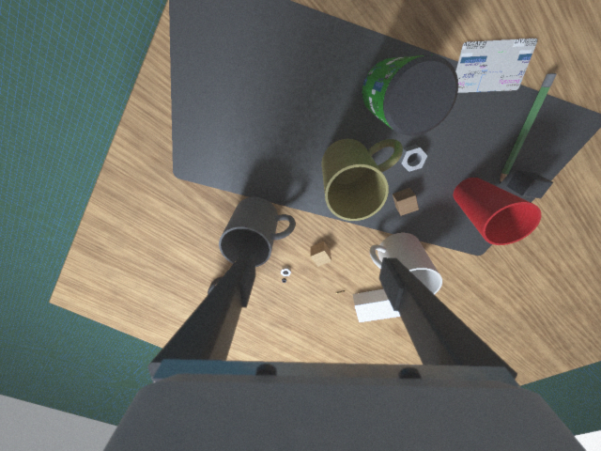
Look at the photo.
> camera to the nut at (x=415, y=163) distance pls
14.4 inches
> camera to the cube at (x=406, y=201) distance pls
15.0 inches
> camera to the cup at (x=490, y=202) distance pls
12.5 inches
